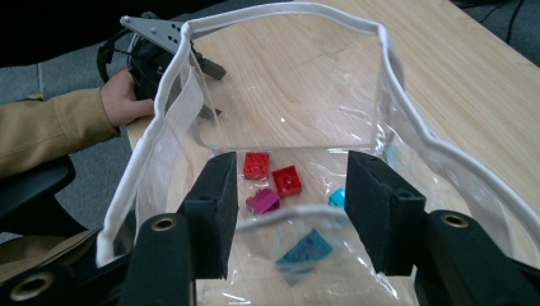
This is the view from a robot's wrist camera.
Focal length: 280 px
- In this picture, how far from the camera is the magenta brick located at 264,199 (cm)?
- I'd estimate 32.3 centimetres.
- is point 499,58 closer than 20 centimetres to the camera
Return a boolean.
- false
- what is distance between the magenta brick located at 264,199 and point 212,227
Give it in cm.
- Best guess: 25.5 centimetres.
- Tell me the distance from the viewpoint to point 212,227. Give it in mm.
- Somewhere near 71 millimetres.
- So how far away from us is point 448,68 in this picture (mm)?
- The camera is 427 millimetres from point 448,68.
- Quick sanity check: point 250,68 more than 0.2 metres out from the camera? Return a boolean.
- true
